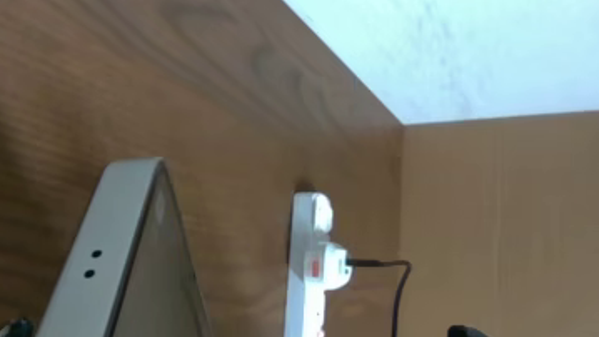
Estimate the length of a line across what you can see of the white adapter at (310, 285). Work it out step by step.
Physical size: about 5.8 cm
Edge pixels: (287, 284), (338, 287)
Size in pixels = sqrt((338 - 287)^2 + (287 - 284)^2) = 51 px
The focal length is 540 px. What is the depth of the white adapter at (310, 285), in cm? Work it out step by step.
Depth = focal length * physical size / size in pixels = 540 * 5.8 / 51 = 61.4 cm
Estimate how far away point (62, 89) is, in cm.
35.0
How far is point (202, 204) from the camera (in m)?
0.48
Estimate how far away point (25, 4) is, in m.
0.33
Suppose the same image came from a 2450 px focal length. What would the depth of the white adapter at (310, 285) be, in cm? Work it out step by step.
Depth = focal length * physical size / size in pixels = 2450 * 5.8 / 51 = 278.6 cm
